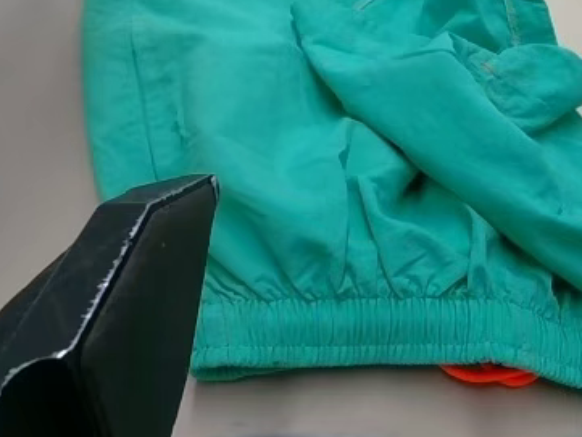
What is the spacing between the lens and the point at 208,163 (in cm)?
24.0

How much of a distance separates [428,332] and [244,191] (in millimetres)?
81

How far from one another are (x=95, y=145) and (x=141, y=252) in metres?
0.20

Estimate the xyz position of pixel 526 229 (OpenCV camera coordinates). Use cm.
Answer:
(9.0, 0.4, 23.6)

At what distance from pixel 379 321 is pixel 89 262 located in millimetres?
154

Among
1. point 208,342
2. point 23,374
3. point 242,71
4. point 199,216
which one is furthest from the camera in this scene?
point 242,71

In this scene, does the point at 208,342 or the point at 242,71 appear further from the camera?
the point at 242,71

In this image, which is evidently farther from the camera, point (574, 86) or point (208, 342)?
point (574, 86)

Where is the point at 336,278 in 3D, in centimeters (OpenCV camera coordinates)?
(1.6, 1.9, 21.4)

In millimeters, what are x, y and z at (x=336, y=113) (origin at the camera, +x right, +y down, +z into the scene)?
(21, -48, 290)

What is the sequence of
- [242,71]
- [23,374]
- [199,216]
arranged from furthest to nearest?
1. [242,71]
2. [199,216]
3. [23,374]

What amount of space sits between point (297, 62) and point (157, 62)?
6.5cm

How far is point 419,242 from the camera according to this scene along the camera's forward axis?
0.23 metres

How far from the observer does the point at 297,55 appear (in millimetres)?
310

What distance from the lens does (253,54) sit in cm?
29.8

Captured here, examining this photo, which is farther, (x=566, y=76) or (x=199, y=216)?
(x=566, y=76)

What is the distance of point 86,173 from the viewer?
0.837 ft

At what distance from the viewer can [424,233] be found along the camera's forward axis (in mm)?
234

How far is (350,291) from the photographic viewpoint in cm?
21.5

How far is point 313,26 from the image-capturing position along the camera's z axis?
0.33 metres

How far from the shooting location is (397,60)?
0.919 ft

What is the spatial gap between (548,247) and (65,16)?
0.833ft

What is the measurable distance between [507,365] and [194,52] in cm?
18.9
